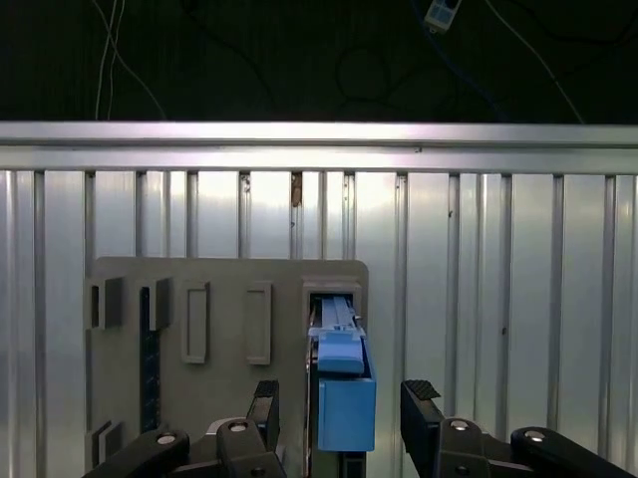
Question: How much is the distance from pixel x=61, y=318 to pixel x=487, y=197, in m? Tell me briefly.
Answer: roughly 0.340 m

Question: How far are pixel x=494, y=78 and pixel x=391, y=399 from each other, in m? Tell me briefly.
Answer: It comes to 1.083 m.

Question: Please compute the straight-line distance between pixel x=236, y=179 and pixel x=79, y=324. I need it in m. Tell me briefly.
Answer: Roughly 0.166 m in a straight line.

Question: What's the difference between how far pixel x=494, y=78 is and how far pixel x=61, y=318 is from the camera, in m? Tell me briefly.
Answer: My estimate is 0.796 m.

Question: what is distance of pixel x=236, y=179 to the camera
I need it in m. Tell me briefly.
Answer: Estimated at 0.300 m.

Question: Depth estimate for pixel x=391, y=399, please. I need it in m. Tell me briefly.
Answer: I'd estimate 0.302 m.

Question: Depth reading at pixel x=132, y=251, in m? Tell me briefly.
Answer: Estimated at 0.301 m.

